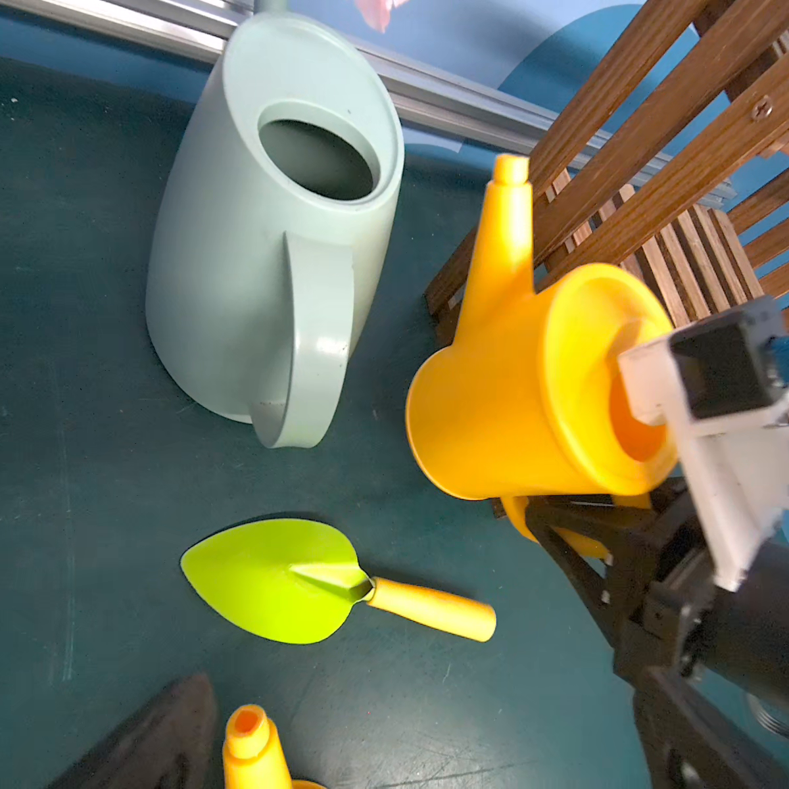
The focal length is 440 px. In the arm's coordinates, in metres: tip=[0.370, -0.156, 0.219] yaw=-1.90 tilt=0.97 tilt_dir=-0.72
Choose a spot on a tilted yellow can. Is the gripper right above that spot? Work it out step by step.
Tilted yellow can: pixel (512, 409)
Where the gripper would land: (261, 631)
Offset right in the image: about 0.062 m
Offset up in the image: about 0.082 m
Image right, in the arm's axes = (cos(yaw), sin(yaw)) = (cos(-1.90), sin(-1.90)) = (-0.323, -0.946)
Image up, in the arm's axes = (-sin(yaw), cos(yaw)) = (0.946, -0.323)
Move = offset right * image right + offset up * image up = 0.062 * (-0.323, -0.946) + 0.082 * (0.946, -0.323) = (0.058, -0.085) m
New position = tip + move = (0.370, -0.156) + (0.058, -0.085) = (0.428, -0.241) m
Length of the move = sqrt(0.058^2 + (-0.085)^2) = 0.103 m
Lined up (within 0.02 m)? 0.103 >= 0.02, so no
